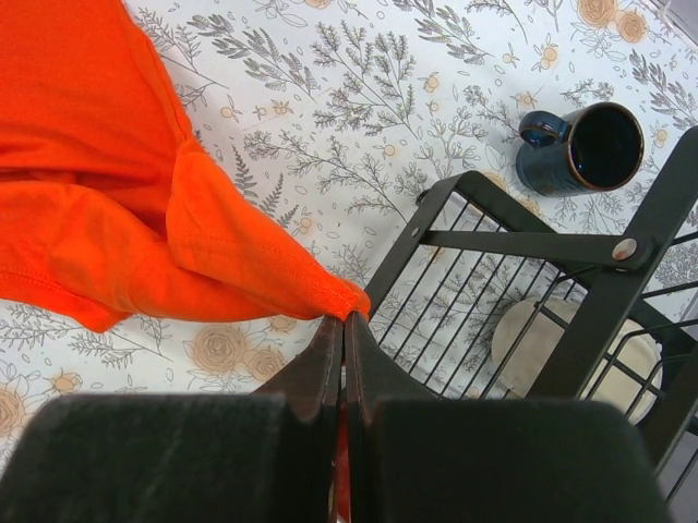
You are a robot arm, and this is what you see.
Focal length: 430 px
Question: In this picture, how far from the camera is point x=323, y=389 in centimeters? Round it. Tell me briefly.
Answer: That's 8 cm.

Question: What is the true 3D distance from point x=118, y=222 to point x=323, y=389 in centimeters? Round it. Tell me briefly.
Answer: Around 25 cm, point to point.

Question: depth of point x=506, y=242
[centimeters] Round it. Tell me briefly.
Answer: About 20 cm.

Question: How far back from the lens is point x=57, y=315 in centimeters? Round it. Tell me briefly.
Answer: The camera is 32 cm from point x=57, y=315.

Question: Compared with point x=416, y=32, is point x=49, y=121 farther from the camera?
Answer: No

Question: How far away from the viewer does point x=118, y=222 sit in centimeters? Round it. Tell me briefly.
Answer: The camera is 28 cm from point x=118, y=222.

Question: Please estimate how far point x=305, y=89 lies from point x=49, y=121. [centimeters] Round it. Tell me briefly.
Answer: Roughly 19 cm.

